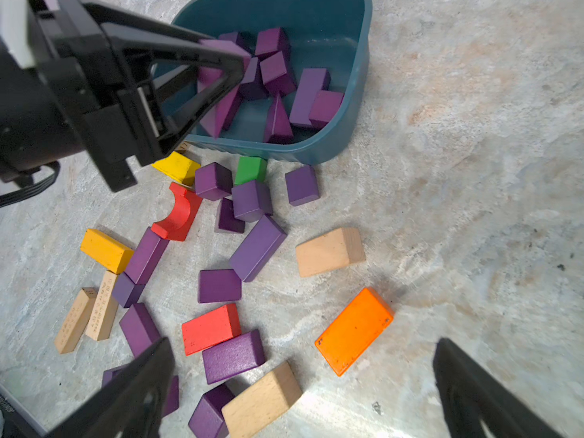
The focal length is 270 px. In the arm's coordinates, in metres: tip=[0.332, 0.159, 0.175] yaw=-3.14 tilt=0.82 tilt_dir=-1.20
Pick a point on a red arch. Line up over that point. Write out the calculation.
Red arch: at (178, 212)
Going straight down, the gripper lands at: (369, 317)
Error right in the picture ≈ -0.228 m
Error up in the picture ≈ 0.100 m
Picture right, in the arm's axes = (cos(yaw), sin(yaw)) = (cos(-3.14), sin(-3.14)) = (-1.000, -0.002)
Picture up, in the arm's axes = (-sin(yaw), cos(yaw)) = (0.002, -1.000)
Move = error right · picture right + error up · picture up = -0.228 · (-1.000, -0.002) + 0.100 · (0.002, -1.000) = (0.228, -0.100) m
Goal = tip + move = (0.332, 0.159) + (0.228, -0.100) = (0.560, 0.059) m
Distance to move = √(0.228² + (-0.100)²) = 0.249 m
Lined up before the move (within 0.02 m)? 0.249 ≥ 0.02, so no
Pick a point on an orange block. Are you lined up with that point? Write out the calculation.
Orange block: at (353, 331)
Going straight down, the gripper lands at: (369, 317)
Error right in the picture ≈ -0.014 m
Error up in the picture ≈ -0.011 m
Picture right, in the arm's axes = (cos(yaw), sin(yaw)) = (cos(-3.14), sin(-3.14)) = (-1.000, -0.002)
Picture up, in the arm's axes = (-sin(yaw), cos(yaw)) = (0.002, -1.000)
Move = error right · picture right + error up · picture up = -0.014 · (-1.000, -0.002) + (-0.011) · (0.002, -1.000) = (0.014, 0.011) m
Goal = tip + move = (0.332, 0.159) + (0.014, 0.011) = (0.346, 0.170) m
Distance to move = √(0.014² + 0.011²) = 0.018 m
Lined up (within 0.02 m)? 0.018 < 0.02, so yes
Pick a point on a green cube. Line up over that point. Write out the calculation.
Green cube: at (251, 169)
Going straight down, the gripper lands at: (369, 317)
Error right in the picture ≈ -0.123 m
Error up in the picture ≈ 0.136 m
Picture right, in the arm's axes = (cos(yaw), sin(yaw)) = (cos(-3.14), sin(-3.14)) = (-1.000, -0.002)
Picture up, in the arm's axes = (-sin(yaw), cos(yaw)) = (0.002, -1.000)
Move = error right · picture right + error up · picture up = -0.123 · (-1.000, -0.002) + 0.136 · (0.002, -1.000) = (0.123, -0.136) m
Goal = tip + move = (0.332, 0.159) + (0.123, -0.136) = (0.455, 0.023) m
Distance to move = √(0.123² + (-0.136)²) = 0.183 m
Lined up before the move (within 0.02 m)? 0.183 ≥ 0.02, so no
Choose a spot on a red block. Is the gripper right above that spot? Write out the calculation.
Red block: at (210, 330)
Going straight down, the gripper lands at: (369, 317)
Error right in the picture ≈ -0.165 m
Error up in the picture ≈ -0.020 m
Picture right, in the arm's axes = (cos(yaw), sin(yaw)) = (cos(-3.14), sin(-3.14)) = (-1.000, -0.002)
Picture up, in the arm's axes = (-sin(yaw), cos(yaw)) = (0.002, -1.000)
Move = error right · picture right + error up · picture up = -0.165 · (-1.000, -0.002) + (-0.020) · (0.002, -1.000) = (0.165, 0.020) m
Goal = tip + move = (0.332, 0.159) + (0.165, 0.020) = (0.497, 0.179) m
Distance to move = √(0.165² + 0.020²) = 0.166 m
Lined up (within 0.02 m)? 0.166 ≥ 0.02, so no
